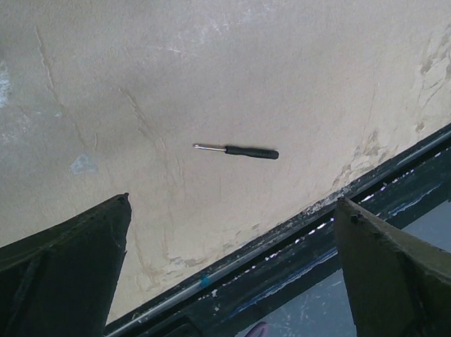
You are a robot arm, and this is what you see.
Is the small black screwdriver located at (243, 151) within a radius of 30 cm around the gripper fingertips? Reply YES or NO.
YES
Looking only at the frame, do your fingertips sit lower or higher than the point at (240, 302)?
higher
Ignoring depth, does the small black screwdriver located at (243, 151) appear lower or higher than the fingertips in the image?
higher
